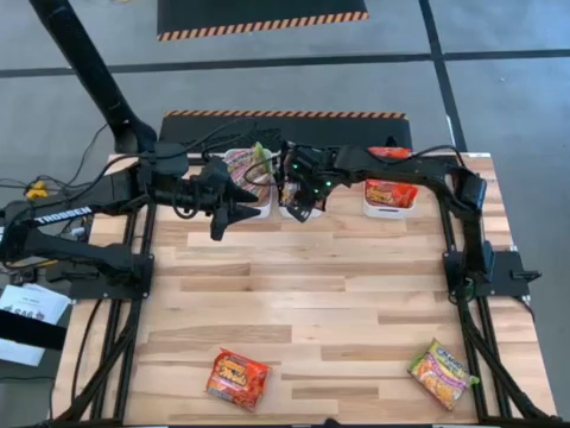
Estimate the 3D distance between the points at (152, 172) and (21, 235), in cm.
26.6
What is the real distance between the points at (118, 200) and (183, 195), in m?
0.11
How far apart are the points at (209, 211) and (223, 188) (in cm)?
6.0
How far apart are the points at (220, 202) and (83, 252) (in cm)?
35.9
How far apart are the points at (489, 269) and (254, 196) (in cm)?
61.9
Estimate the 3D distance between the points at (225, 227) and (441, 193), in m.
0.41
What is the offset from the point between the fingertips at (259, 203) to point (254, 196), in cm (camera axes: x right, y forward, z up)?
-1.1, 0.8, 1.5
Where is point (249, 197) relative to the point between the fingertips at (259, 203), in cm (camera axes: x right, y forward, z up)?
-2.1, 0.9, 1.3
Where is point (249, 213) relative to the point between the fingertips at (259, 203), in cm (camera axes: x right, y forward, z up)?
-1.7, -2.6, -2.0
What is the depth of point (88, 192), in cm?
66.4
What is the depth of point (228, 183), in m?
0.76
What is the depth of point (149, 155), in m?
0.63
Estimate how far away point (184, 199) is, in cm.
70.4
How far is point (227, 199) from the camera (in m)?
0.79
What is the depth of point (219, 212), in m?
0.68
